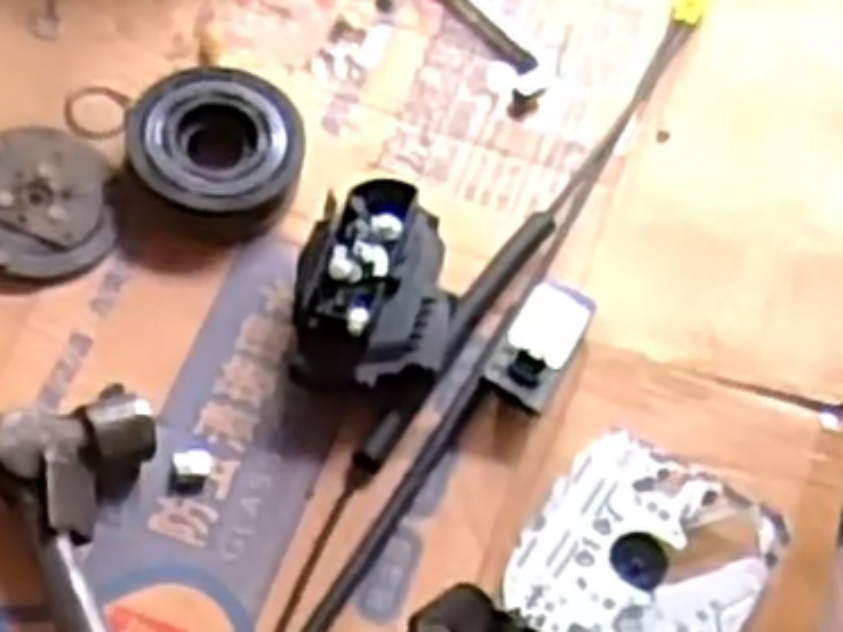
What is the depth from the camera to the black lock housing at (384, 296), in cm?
83.1
